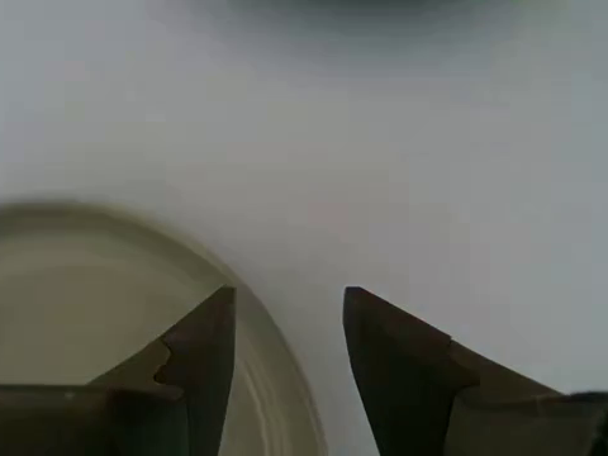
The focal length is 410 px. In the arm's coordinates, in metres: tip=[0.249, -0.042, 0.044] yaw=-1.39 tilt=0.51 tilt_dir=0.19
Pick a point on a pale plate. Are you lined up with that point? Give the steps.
Pale plate: pixel (19, 304)
Spot straight below the gripper: (278, 302)
Offset right in the image ≈ -0.100 m
Offset up in the image ≈ -0.001 m
Image right, in the arm's axes = (cos(yaw), sin(yaw)) = (cos(-1.39), sin(-1.39)) = (0.180, -0.984)
Image up, in the arm's axes = (-sin(yaw), cos(yaw)) = (0.984, 0.180)
Move = offset right * image right + offset up * image up = -0.100 * (0.180, -0.984) + (-0.001) * (0.984, 0.180) = (-0.019, 0.098) m
New position = tip + move = (0.249, -0.042) + (-0.019, 0.098) = (0.230, 0.056) m
Length of the move = sqrt((-0.019)^2 + 0.098^2) = 0.100 m
Lined up (within 0.02 m)? 0.100 >= 0.02, so no
